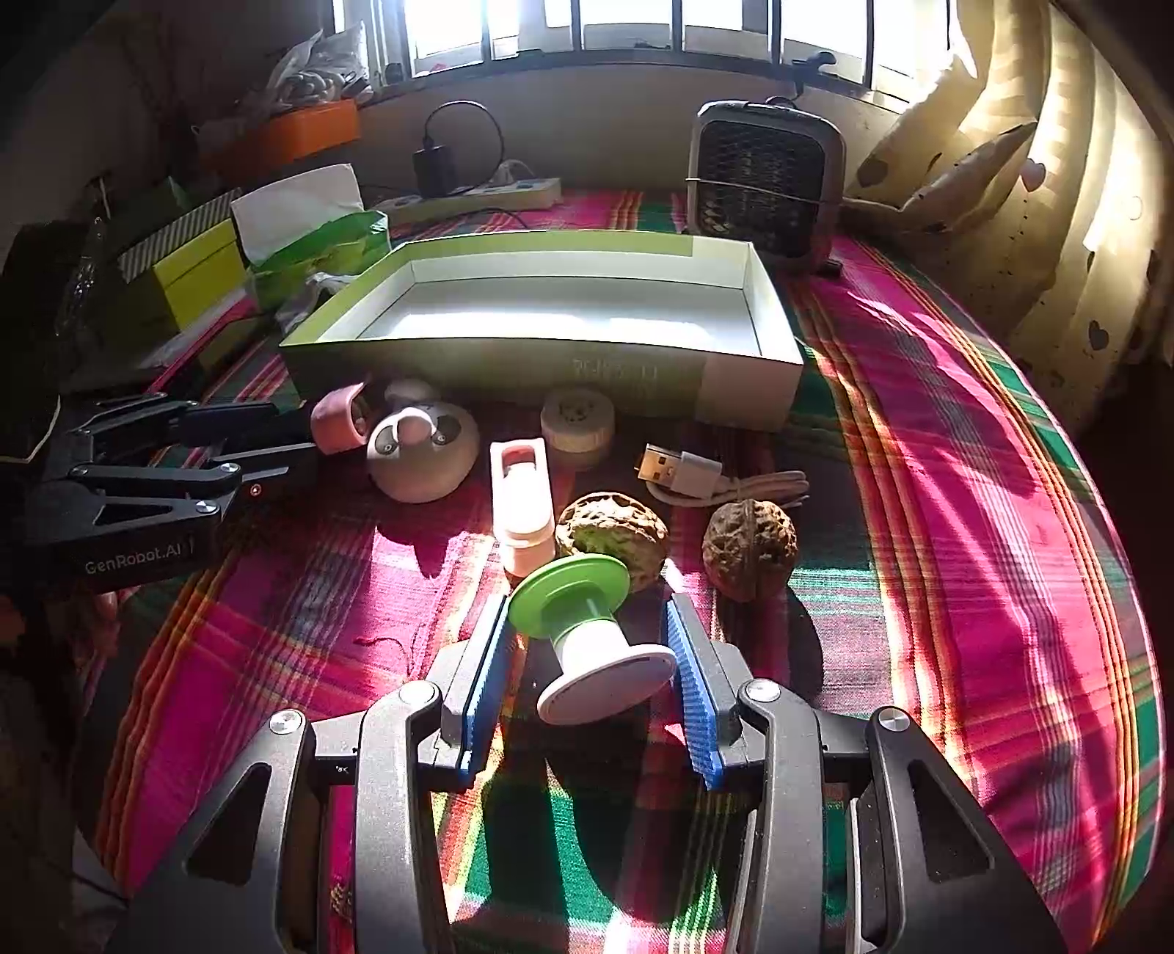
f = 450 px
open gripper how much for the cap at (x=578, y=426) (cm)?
around 2.6 centimetres
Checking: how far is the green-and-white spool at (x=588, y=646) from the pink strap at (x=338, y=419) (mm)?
around 123 millimetres
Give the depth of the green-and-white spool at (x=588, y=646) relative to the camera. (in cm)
around 9.5 centimetres
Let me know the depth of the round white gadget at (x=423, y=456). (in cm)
around 15.5 centimetres
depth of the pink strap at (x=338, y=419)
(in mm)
around 149 millimetres
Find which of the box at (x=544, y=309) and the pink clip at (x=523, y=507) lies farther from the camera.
the box
